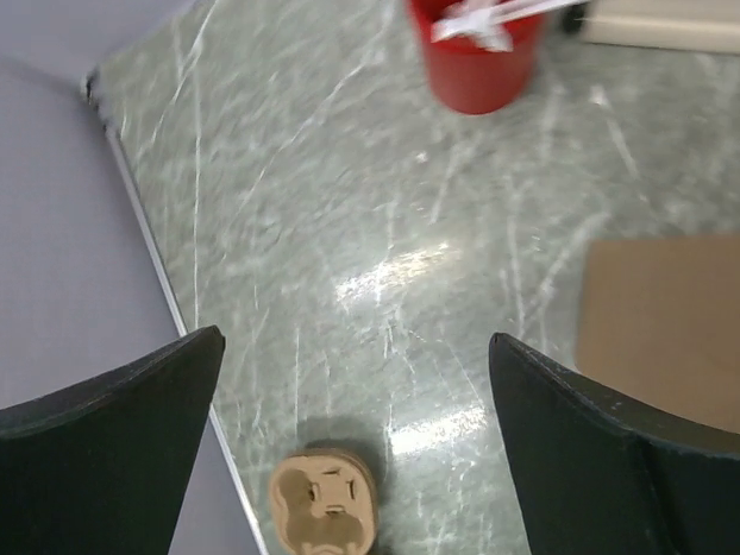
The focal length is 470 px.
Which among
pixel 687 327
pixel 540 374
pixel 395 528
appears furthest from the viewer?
pixel 395 528

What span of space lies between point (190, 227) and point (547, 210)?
39.5cm

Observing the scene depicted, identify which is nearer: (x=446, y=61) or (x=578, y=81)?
(x=446, y=61)

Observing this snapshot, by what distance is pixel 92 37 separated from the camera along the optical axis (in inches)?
20.89

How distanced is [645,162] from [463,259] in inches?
7.59

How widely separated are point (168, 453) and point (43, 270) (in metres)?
0.418

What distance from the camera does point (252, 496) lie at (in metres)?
0.533

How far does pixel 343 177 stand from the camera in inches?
19.82

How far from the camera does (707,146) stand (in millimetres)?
425

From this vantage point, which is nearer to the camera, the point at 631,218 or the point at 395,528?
the point at 631,218

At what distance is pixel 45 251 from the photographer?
44.6 cm

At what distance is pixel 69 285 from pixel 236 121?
246 millimetres

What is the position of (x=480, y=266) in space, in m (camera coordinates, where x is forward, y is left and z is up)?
(0.472, -0.112, 0.011)

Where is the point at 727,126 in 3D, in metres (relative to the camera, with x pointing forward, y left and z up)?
(0.421, -0.327, 0.138)

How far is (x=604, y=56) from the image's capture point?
444mm

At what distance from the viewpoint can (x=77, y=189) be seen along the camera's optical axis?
1.689 feet

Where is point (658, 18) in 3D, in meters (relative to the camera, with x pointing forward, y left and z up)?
(0.409, -0.255, 0.229)

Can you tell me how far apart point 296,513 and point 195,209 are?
0.354 m

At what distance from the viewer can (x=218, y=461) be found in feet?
1.775

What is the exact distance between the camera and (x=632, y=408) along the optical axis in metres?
0.084

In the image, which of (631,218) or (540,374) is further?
(631,218)

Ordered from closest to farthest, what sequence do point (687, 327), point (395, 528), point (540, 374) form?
point (540, 374), point (687, 327), point (395, 528)

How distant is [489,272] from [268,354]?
0.850 ft
